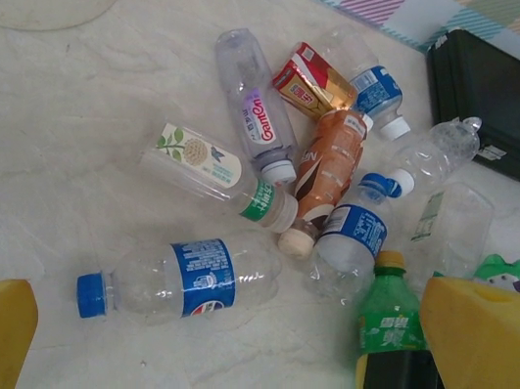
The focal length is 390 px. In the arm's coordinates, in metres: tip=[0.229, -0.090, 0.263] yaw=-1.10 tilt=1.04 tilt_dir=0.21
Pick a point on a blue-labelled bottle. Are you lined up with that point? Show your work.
Blue-labelled bottle: at (180, 280)
Spot straight below the gripper: (97, 354)
Gap right in the picture ≈ 0.044 m
Gap up in the picture ≈ 0.047 m
Picture right, in the arm's axes = (cos(yaw), sin(yaw)) = (cos(-1.10), sin(-1.10)) = (0.454, -0.891)
Picture up, in the arm's axes = (-sin(yaw), cos(yaw)) = (0.891, 0.454)
Move = gap right × picture right + gap up × picture up = 0.044 × (0.454, -0.891) + 0.047 × (0.891, 0.454) = (0.062, -0.018) m
Target = tip + move = (0.229, -0.090) + (0.062, -0.018) = (0.291, -0.108) m
Distance to move = √(0.062² + (-0.018)²) = 0.065 m
Lined up (within 0.02 m)? 0.065 ≥ 0.02, so no
